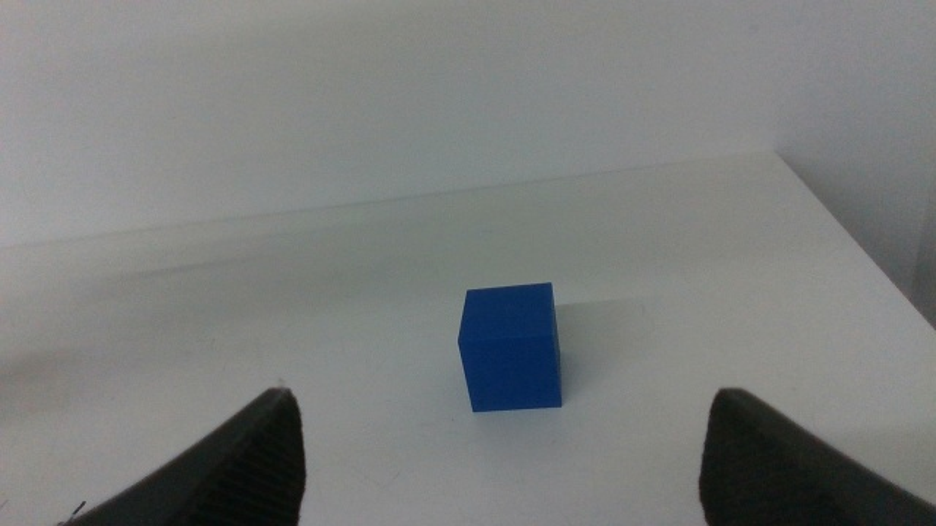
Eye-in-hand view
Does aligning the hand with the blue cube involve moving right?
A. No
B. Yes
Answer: B. Yes
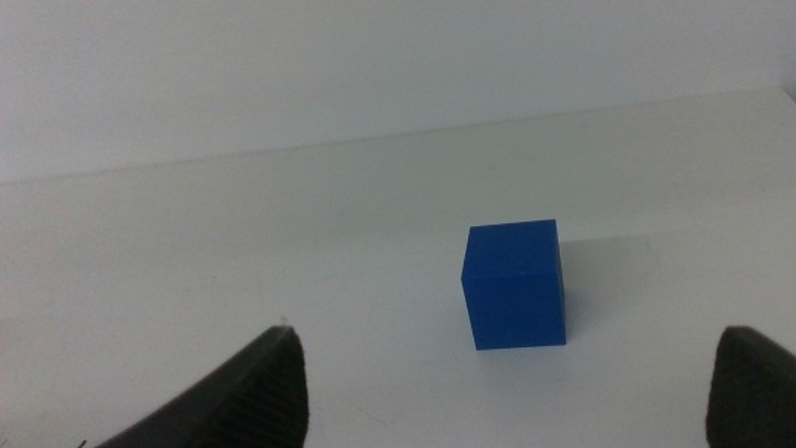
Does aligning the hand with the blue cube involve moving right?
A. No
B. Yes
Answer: B. Yes
